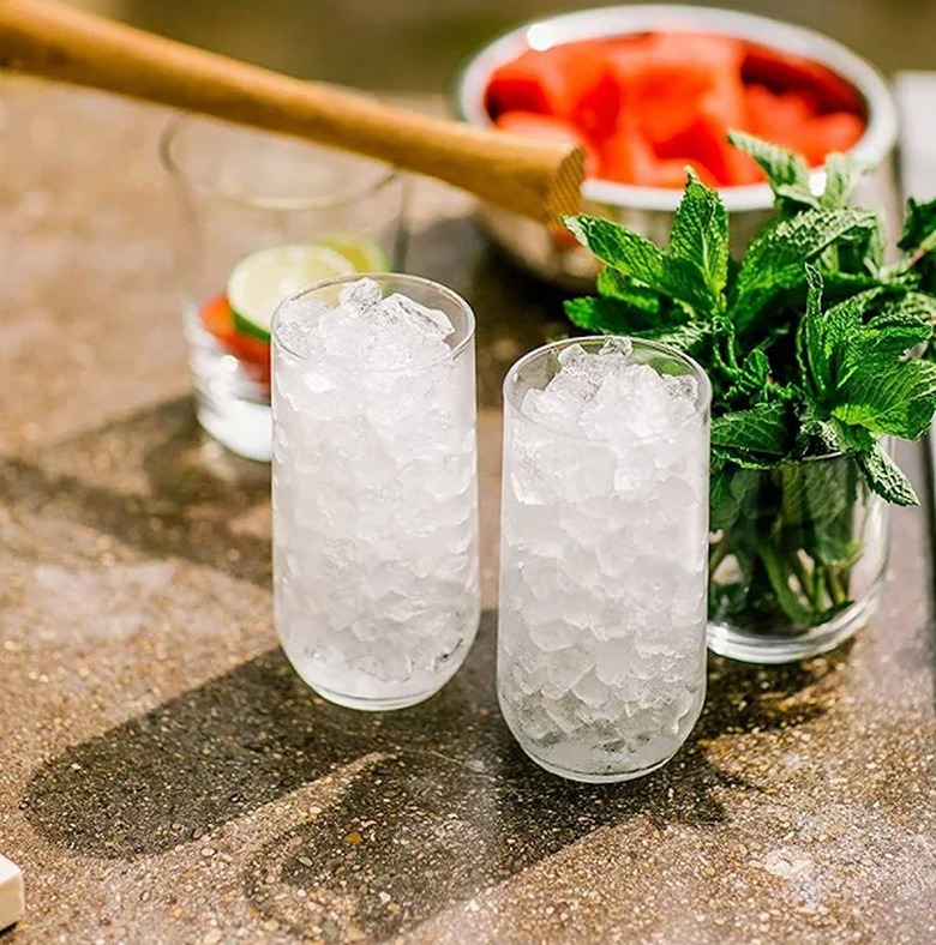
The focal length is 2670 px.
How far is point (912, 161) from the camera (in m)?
1.217
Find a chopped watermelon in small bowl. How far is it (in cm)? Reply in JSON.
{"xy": [671, 114], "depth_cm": 113.1}
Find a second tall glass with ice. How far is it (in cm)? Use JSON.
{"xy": [603, 554], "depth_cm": 84.6}
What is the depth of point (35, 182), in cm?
124.3
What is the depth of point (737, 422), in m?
0.877
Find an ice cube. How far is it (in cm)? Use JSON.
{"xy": [417, 315], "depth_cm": 89.2}
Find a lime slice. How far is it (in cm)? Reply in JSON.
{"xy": [279, 281], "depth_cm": 105.5}
